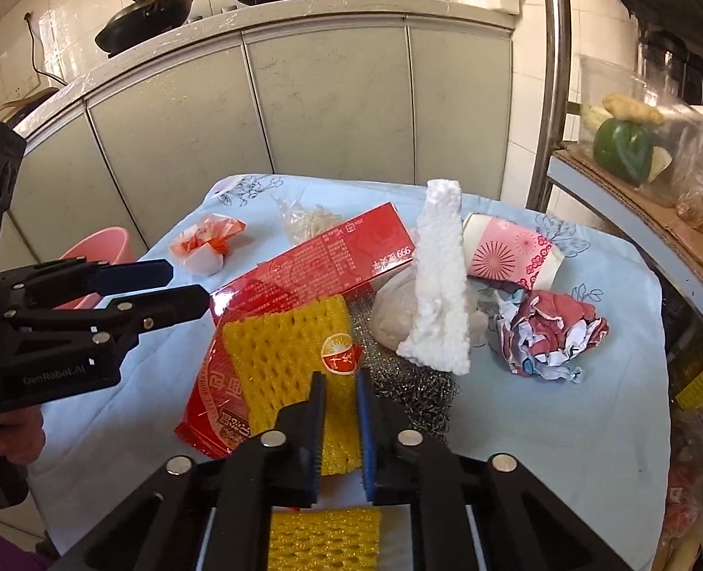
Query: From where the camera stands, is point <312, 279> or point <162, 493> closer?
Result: point <162, 493>
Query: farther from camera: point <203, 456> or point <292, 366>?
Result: point <203, 456>
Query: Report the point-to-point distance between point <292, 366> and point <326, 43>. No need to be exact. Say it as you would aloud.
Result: seven hundred thirty millimetres
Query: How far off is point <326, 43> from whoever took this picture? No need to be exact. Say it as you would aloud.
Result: five hundred forty-eight millimetres
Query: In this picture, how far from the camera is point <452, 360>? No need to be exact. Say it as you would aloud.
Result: one hundred thirty-two millimetres
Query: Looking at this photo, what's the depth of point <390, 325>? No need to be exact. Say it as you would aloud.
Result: one hundred sixty-seven millimetres
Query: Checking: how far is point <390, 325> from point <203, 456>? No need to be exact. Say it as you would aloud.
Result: one hundred thirty-five millimetres
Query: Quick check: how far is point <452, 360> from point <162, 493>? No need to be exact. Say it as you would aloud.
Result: one hundred twenty-two millimetres
